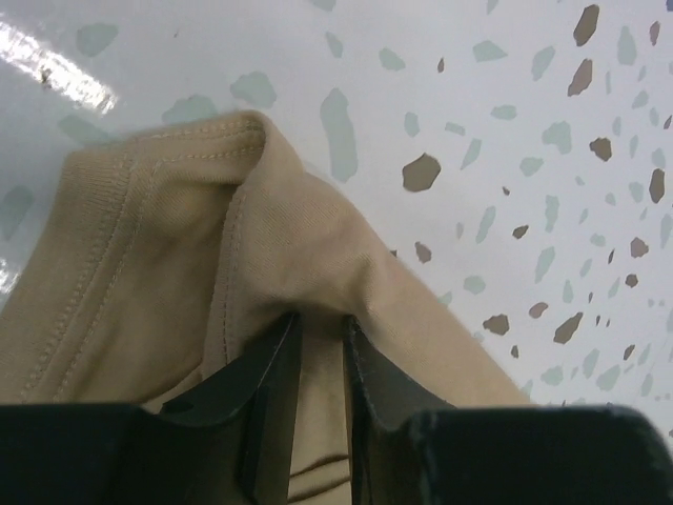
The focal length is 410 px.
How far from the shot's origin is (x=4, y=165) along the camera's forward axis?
10.7cm

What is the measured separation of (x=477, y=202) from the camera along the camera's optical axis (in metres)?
0.181

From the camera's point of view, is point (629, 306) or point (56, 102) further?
point (629, 306)

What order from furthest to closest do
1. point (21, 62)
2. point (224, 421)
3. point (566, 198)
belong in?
1. point (566, 198)
2. point (21, 62)
3. point (224, 421)

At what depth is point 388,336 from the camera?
0.170 meters

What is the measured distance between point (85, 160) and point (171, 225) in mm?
29

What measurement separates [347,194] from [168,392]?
92mm

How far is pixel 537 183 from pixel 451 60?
0.245 feet

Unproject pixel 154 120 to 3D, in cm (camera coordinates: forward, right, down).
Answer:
(12.0, -5.6, -4.0)

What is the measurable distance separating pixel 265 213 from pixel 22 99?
7.0 centimetres

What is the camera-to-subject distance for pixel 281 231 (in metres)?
0.138

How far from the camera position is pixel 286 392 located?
12.0 cm

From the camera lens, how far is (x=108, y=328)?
0.126 m

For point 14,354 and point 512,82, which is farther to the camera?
point 512,82

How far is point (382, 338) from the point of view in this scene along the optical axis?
16.9 centimetres

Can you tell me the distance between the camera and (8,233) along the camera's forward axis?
0.361ft

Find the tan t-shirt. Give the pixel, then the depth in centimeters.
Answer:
(158, 283), 13.0 centimeters

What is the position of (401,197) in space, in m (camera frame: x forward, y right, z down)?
(0.163, 0.023, -0.023)
